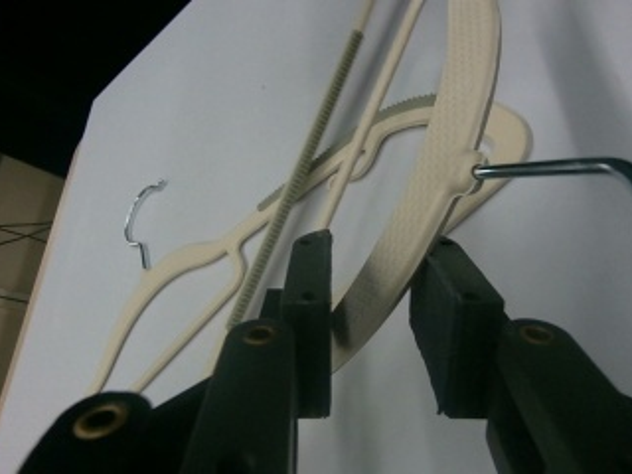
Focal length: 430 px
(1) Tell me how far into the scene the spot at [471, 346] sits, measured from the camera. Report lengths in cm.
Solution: about 7.3 cm
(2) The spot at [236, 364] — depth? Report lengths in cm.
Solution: about 6.5 cm
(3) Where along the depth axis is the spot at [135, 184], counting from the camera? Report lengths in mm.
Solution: about 371 mm
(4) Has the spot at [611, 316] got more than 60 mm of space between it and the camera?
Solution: yes
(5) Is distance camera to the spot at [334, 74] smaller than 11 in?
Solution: yes
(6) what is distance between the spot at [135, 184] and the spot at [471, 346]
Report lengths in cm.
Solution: about 35.4 cm
